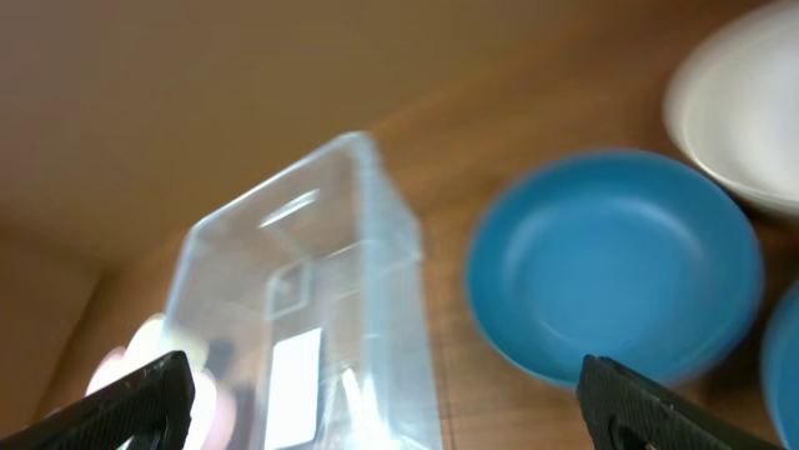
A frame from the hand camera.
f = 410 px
Is the blue bowl @ (614, 270) found on the right side of the jaws from the camera's view?
Answer:
Yes
Would a 42cm advance of the TCP along its approach vector fall short of the blue bowl @ (614, 270)?
Answer:
No
